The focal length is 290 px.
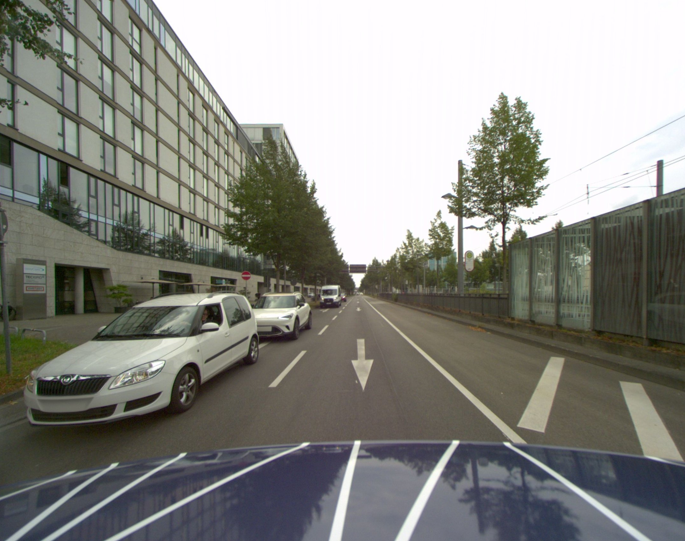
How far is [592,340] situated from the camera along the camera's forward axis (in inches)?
242

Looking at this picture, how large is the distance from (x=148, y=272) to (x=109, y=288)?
17.1 feet

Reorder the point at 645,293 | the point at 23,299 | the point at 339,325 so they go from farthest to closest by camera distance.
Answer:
the point at 23,299
the point at 339,325
the point at 645,293

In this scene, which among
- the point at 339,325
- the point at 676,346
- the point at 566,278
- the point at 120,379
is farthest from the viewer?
the point at 339,325

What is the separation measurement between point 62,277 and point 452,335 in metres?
26.6

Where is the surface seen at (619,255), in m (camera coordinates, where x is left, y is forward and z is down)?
(-5.75, 5.76, -0.31)

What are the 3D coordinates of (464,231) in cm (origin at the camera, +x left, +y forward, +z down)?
(-693, 1629, -218)

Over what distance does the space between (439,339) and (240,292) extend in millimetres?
40282

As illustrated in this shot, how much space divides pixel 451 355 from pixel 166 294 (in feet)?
103

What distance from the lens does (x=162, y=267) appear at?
96.0 ft

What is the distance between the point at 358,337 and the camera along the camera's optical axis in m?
10.6

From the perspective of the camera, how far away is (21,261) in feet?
55.5

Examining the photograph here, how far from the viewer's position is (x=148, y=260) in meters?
27.4

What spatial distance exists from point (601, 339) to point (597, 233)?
7.73ft

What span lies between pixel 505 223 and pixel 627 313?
6352mm

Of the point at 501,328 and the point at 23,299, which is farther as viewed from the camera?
the point at 23,299

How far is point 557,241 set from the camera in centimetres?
742

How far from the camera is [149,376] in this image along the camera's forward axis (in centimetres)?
348

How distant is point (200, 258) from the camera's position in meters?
36.6

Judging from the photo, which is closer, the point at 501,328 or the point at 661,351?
the point at 661,351

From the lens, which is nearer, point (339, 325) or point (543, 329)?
point (543, 329)

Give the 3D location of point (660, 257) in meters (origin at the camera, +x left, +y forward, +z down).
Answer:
(-5.69, 4.91, -0.23)

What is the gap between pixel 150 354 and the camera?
3889mm
